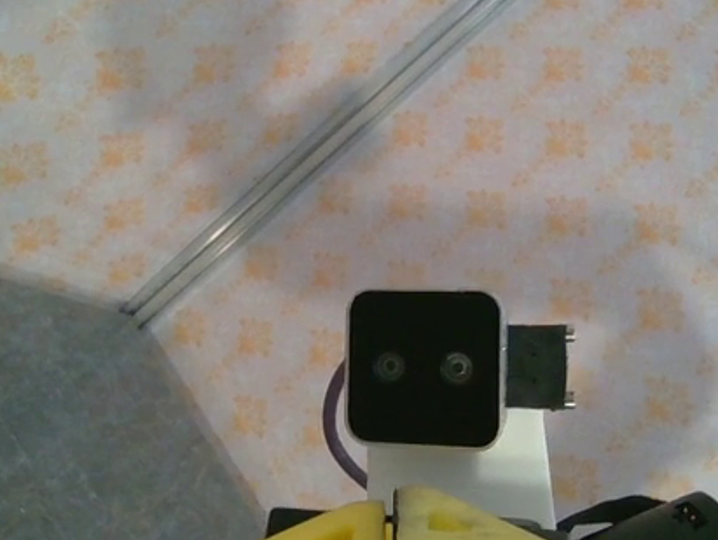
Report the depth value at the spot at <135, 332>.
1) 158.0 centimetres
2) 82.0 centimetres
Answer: 2
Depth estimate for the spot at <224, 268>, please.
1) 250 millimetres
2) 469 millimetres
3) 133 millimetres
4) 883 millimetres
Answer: 4
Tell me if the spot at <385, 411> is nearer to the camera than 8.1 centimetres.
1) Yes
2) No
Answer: 2
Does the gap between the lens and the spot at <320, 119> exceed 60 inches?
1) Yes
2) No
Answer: 2
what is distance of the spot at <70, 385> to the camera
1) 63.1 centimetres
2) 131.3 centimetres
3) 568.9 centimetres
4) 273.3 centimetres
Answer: 1
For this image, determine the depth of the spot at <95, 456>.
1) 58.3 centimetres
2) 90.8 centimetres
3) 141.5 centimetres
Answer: 1
